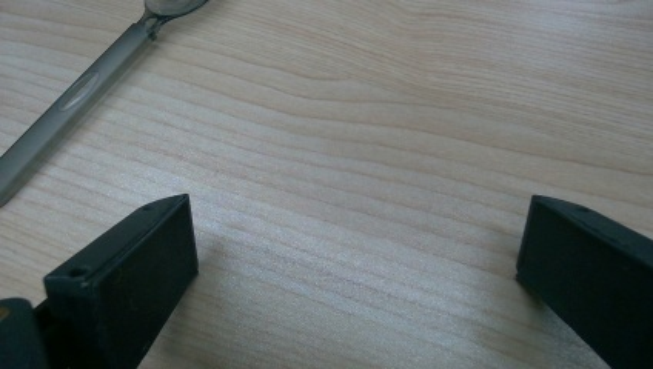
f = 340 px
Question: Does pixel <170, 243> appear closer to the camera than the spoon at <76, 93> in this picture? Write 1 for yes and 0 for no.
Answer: 1

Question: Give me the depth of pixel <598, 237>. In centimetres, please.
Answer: 6.3

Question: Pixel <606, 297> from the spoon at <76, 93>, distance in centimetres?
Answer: 16.8

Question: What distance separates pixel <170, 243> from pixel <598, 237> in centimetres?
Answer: 8.6

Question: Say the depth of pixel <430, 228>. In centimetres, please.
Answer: 10.5

